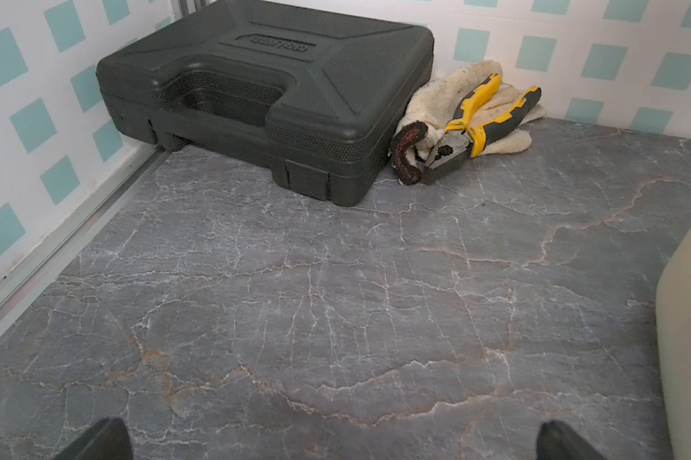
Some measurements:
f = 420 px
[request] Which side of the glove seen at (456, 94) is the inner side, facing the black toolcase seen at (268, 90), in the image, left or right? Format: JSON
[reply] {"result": "left"}
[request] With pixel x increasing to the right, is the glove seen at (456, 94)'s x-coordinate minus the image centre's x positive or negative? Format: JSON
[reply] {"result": "positive"}
